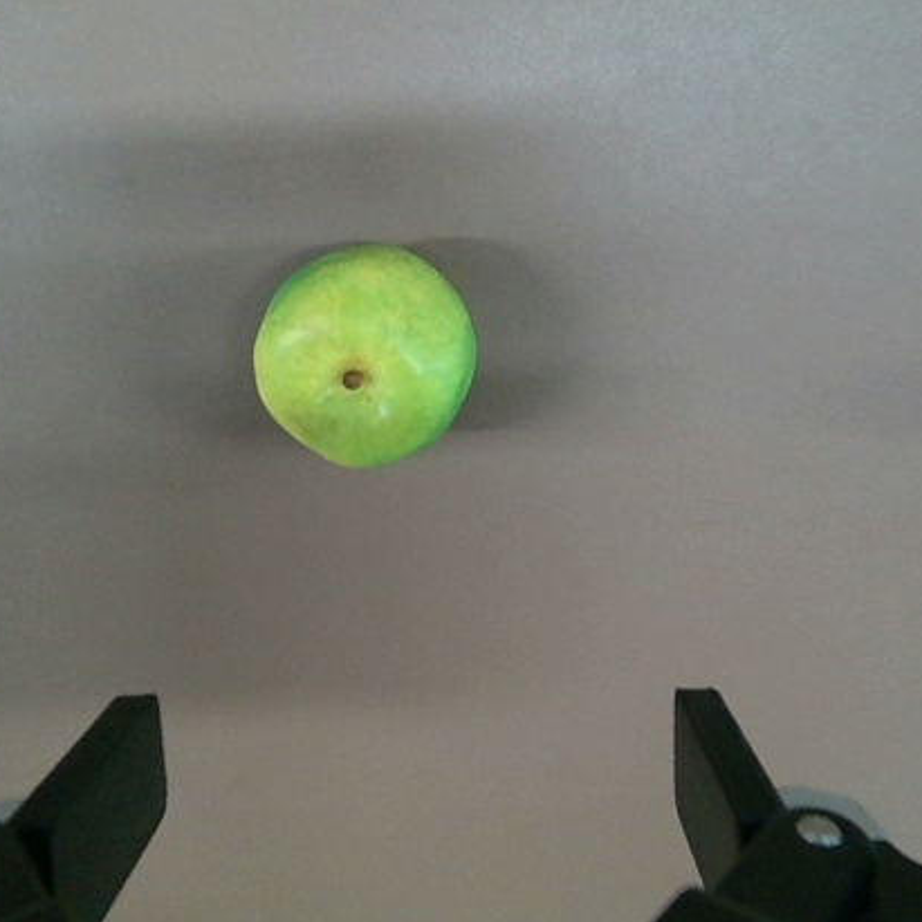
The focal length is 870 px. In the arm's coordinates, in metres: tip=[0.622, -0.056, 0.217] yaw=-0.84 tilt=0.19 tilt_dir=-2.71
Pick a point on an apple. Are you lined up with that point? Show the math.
Apple: pixel (364, 353)
Where the gripper would land: (474, 381)
Error right in the image: about -0.035 m
Error up in the image: about 0.030 m
Image right, in the arm's axes = (cos(yaw), sin(yaw)) = (cos(-0.84), sin(-0.84)) = (0.667, -0.745)
Image up, in the arm's axes = (-sin(yaw), cos(yaw)) = (0.745, 0.667)
Move = error right * image right + error up * image up = -0.035 * (0.667, -0.745) + 0.030 * (0.745, 0.667) = (-0.001, 0.046) m
Target = tip + move = (0.622, -0.056) + (-0.001, 0.046) = (0.621, -0.010) m
Distance to move = sqrt((-0.001)^2 + 0.046^2) = 0.046 m
Lined up (within 0.02 m)? 0.046 >= 0.02, so no
